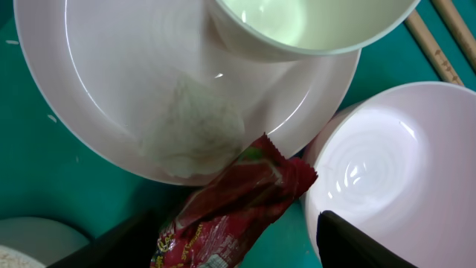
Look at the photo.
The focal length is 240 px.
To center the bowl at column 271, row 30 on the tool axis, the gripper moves 2.1 centimeters right and 6.5 centimeters up.
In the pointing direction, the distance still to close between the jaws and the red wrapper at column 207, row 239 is 2.5 centimeters.
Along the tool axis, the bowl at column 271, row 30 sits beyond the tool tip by 9.3 centimeters.
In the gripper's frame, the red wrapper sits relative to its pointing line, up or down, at 4.0 centimeters down.
